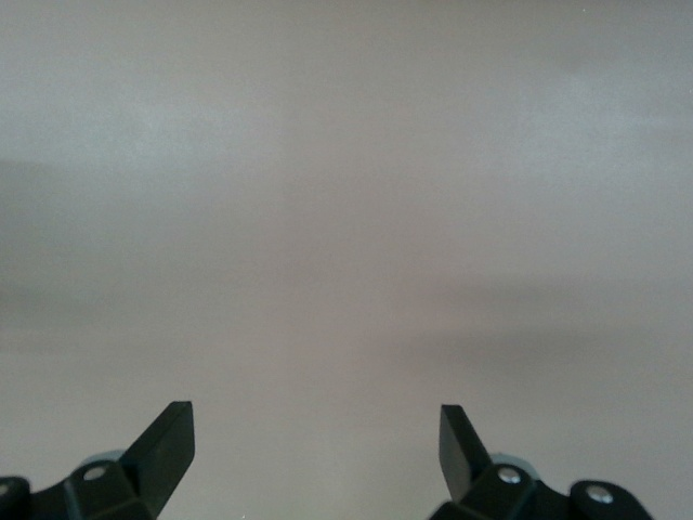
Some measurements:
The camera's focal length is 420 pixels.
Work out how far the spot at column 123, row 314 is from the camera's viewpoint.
Close to 55 cm.
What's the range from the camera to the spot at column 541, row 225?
Roughly 54 cm from the viewpoint.
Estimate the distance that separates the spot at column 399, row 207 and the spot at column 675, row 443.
Best guess: 52 cm.
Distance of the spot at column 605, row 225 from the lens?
54 cm.
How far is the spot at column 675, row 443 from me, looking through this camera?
Roughly 59 cm from the viewpoint.
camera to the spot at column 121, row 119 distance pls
51 cm from the camera.
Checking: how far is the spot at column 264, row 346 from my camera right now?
It's 56 cm away.
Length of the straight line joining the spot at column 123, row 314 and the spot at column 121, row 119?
About 25 cm.
